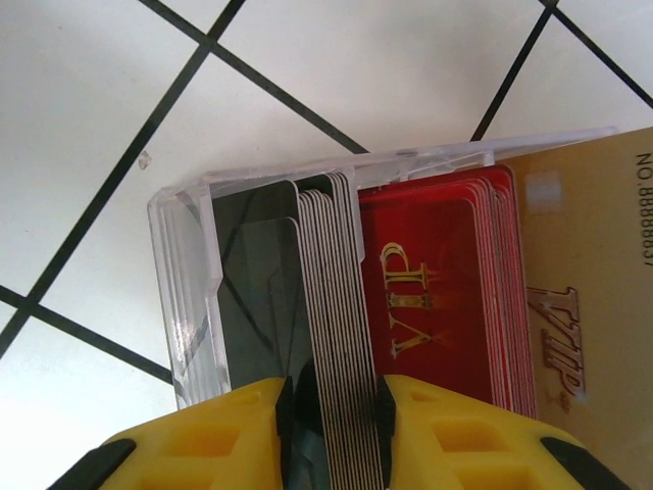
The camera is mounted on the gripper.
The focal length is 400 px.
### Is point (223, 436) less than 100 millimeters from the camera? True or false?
True

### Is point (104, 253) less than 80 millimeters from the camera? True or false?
False

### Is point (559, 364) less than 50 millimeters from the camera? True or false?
False

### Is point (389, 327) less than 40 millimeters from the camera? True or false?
False

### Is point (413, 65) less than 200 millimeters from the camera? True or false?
True

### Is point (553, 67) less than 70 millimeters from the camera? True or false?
False

